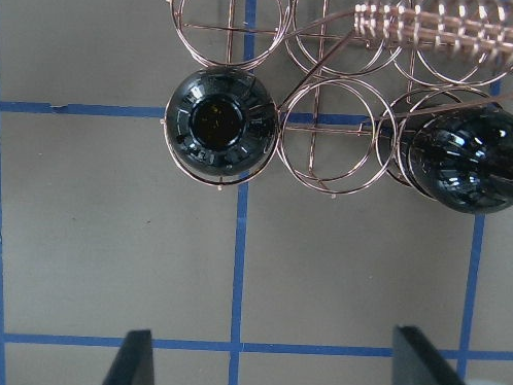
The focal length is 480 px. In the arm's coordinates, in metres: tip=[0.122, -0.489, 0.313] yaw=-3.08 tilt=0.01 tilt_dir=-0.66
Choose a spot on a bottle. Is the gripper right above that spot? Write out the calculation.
Bottle: at (474, 159)
Going straight down, the gripper lands at: (251, 201)
Error right in the picture ≈ 0.131 m
Error up in the picture ≈ 0.052 m
Picture right, in the arm's axes = (cos(yaw), sin(yaw)) = (cos(-3.08), sin(-3.08)) = (-0.998, -0.062)
Picture up, in the arm's axes = (-sin(yaw), cos(yaw)) = (0.062, -0.998)
Move = error right * picture right + error up * picture up = 0.131 * (-0.998, -0.062) + 0.052 * (0.062, -0.998) = (-0.128, -0.060) m
Goal = tip + move = (0.122, -0.489) + (-0.128, -0.060) = (-0.006, -0.549) m
Distance to move = sqrt((-0.128)^2 + (-0.060)^2) = 0.141 m
Lined up (within 0.02 m)? 0.141 >= 0.02, so no
